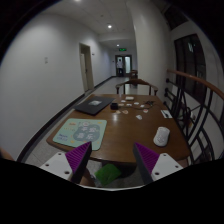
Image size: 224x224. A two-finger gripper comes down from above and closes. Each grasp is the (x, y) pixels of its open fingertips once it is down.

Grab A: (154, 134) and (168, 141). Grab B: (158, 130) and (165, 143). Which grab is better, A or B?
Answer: A

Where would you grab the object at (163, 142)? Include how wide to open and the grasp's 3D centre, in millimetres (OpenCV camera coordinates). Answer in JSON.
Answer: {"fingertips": [[153, 134], [169, 140]], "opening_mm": 86, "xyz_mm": [223, 116, 335]}

